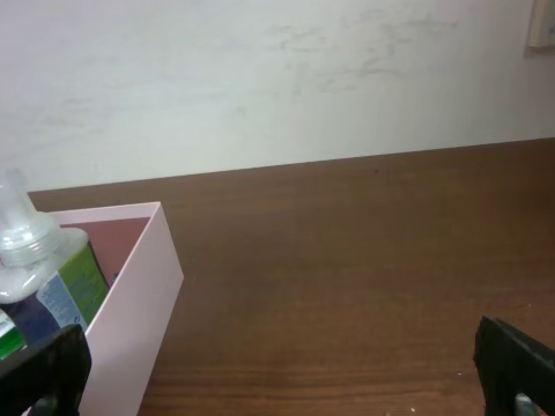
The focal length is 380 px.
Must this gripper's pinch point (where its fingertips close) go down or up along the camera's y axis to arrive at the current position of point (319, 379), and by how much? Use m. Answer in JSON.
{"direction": "down", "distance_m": 0.091}

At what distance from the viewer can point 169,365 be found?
29.8 centimetres

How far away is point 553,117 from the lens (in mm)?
582

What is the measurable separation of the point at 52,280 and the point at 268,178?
37.6cm

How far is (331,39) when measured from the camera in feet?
1.745

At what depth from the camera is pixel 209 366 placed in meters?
0.294

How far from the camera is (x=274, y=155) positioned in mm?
624

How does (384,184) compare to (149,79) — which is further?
(149,79)

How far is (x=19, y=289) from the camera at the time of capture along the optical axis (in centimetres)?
24.5

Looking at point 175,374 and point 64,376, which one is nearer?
point 64,376

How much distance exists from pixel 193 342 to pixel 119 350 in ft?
0.262

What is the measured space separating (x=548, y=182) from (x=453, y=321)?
0.974 ft

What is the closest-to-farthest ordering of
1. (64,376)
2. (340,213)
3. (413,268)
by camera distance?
1. (64,376)
2. (413,268)
3. (340,213)

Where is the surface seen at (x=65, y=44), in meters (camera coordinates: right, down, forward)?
(-0.313, -0.241, 0.540)

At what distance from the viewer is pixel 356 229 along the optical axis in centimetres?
44.0

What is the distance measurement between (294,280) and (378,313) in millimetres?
88

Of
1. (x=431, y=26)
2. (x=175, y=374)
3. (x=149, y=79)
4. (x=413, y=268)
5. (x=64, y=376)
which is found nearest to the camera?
(x=64, y=376)

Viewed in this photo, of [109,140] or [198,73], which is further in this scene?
[109,140]

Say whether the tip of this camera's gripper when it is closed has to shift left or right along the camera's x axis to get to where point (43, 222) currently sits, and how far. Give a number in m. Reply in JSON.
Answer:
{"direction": "left", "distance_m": 0.163}

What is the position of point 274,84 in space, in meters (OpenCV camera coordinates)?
(-0.005, -0.186, 0.566)

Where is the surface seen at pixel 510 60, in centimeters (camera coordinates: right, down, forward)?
(33.4, -21.2, 54.1)

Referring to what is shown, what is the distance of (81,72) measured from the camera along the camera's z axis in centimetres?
56.0

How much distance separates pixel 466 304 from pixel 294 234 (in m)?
0.194

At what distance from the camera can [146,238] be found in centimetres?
30.7

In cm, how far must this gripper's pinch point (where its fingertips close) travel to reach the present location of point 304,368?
20.9

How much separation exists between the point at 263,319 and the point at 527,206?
1.113 feet

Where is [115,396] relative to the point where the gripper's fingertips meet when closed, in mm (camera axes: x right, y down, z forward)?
(-101, 86, 141)
